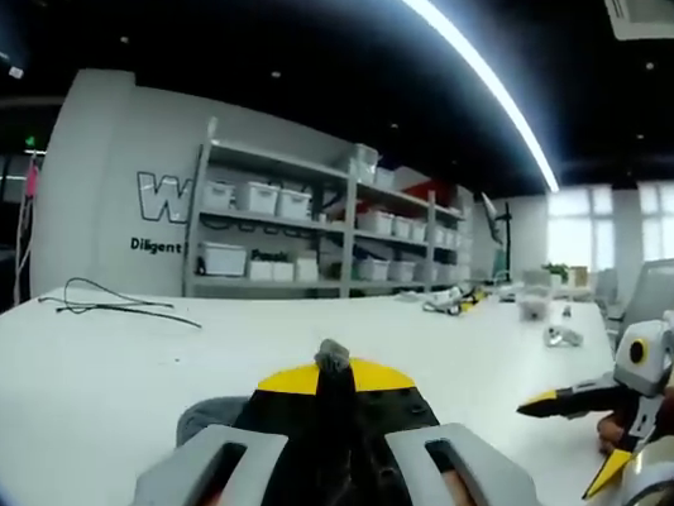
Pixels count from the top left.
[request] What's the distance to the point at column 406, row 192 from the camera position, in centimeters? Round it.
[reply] Approximately 419 centimeters.
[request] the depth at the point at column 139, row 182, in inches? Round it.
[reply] 80 inches, roughly.
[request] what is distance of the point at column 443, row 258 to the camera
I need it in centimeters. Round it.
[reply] The depth is 448 centimeters.
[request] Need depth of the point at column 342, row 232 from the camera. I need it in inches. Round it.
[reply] 110 inches from the camera.
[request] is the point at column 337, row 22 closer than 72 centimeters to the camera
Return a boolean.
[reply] false
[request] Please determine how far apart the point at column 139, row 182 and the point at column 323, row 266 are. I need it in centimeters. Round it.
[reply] About 226 centimeters apart.
